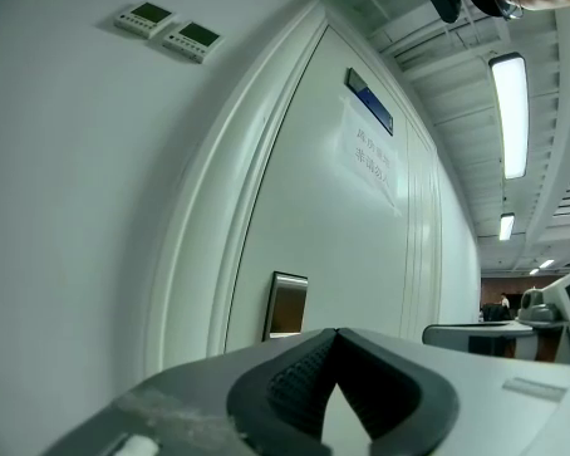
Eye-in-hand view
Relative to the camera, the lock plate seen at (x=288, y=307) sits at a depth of 31.1 cm.
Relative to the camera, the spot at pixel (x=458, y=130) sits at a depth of 102.4 cm.
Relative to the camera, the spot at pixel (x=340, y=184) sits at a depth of 42.2 cm.
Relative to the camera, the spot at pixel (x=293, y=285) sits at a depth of 32.2 cm.
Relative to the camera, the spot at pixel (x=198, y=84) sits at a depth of 26.2 cm.
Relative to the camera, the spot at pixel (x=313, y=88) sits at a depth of 40.2 cm.
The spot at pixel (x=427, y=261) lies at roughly 68.5 cm from the camera.
